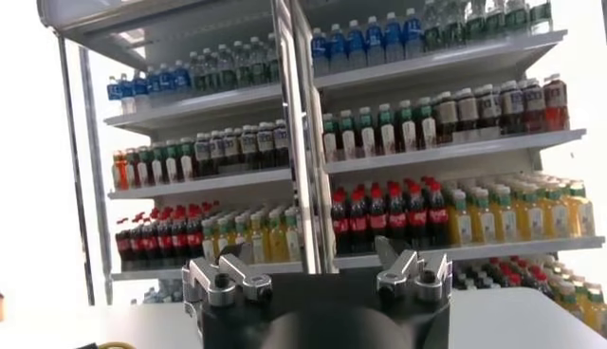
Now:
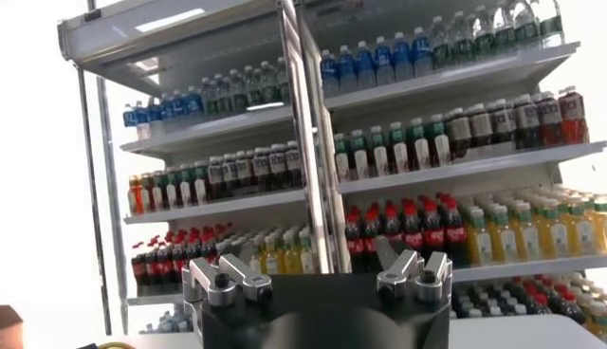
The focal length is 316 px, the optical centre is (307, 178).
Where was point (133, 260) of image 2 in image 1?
[117, 235]
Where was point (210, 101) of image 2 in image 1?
[197, 76]
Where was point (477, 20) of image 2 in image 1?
[469, 3]
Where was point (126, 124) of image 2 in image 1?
[110, 97]
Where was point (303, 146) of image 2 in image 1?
[291, 127]
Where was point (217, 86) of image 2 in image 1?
[205, 61]
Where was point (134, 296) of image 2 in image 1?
[118, 271]
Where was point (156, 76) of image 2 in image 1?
[142, 49]
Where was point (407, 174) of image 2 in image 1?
[393, 155]
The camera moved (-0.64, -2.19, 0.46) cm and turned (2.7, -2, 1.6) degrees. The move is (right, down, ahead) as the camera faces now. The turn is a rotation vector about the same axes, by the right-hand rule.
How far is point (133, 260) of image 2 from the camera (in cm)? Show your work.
Same point in image 1: (117, 235)
Lens distortion: small
Without the rotation = (117, 235) rotated by (-2.7, 2, -1.6) degrees = (132, 254)
Disparity in y = 254 - 260 = -6 px, too small to triangulate
Depth by eye ≈ 139.1 cm
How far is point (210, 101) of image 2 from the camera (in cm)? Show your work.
Same point in image 1: (197, 76)
Lens distortion: small
Without the rotation = (197, 76) rotated by (-2.7, 2, -1.6) degrees = (208, 96)
Disparity in y = 96 - 101 = -5 px, too small to triangulate
Depth by eye ≈ 138.0 cm
